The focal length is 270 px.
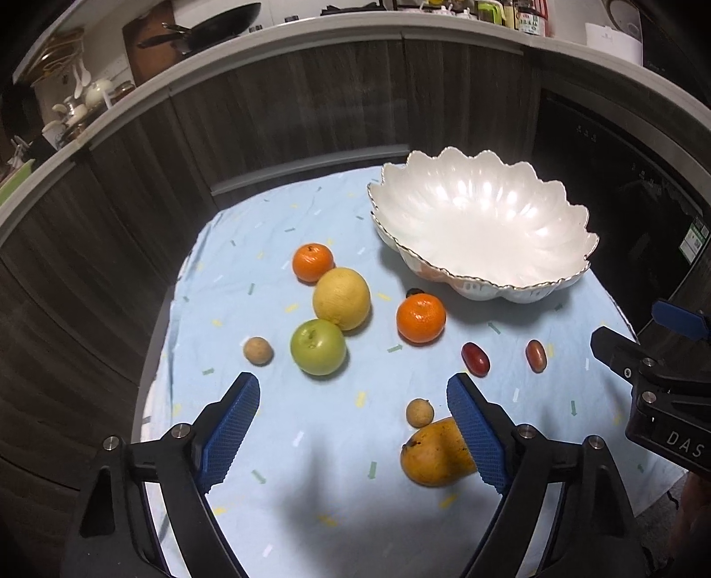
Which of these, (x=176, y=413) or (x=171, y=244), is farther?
(x=171, y=244)

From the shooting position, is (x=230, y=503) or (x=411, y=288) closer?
(x=230, y=503)

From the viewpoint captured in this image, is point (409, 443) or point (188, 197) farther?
point (188, 197)

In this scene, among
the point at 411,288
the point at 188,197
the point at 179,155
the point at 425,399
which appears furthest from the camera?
the point at 188,197

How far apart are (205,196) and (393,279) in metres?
0.69

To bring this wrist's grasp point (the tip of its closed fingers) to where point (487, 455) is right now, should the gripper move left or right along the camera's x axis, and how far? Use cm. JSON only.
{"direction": "right", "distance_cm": 4.4}

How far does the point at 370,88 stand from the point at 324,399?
68.6 centimetres

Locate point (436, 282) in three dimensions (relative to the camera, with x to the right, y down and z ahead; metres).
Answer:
(0.093, -0.022, 0.292)

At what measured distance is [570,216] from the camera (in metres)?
0.26

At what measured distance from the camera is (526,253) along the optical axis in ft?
0.96

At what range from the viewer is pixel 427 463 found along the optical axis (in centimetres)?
15.5

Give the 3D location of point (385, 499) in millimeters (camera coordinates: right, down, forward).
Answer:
(26, 150, 168)

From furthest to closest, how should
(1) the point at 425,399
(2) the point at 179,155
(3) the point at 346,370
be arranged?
(2) the point at 179,155, (3) the point at 346,370, (1) the point at 425,399

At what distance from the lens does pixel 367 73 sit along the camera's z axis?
48.9cm

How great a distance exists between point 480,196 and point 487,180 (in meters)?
0.03

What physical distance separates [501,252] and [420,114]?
1.727 ft

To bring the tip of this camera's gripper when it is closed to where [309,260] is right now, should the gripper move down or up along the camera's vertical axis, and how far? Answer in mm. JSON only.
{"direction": "up", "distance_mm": 81}

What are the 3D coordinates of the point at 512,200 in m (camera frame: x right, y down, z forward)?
(0.241, -0.154, 0.338)

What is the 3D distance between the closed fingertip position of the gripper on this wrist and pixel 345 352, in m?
0.11

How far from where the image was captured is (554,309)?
9.56 inches

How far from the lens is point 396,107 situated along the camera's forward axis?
0.57 meters

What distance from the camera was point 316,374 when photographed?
0.745 ft

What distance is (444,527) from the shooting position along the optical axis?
14.5 cm

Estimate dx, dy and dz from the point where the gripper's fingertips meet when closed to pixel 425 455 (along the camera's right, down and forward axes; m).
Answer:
(0.049, 0.068, 0.028)

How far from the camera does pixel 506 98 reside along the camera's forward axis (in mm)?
522

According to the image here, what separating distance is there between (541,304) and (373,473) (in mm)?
242

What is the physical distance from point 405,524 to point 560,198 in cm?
41.9
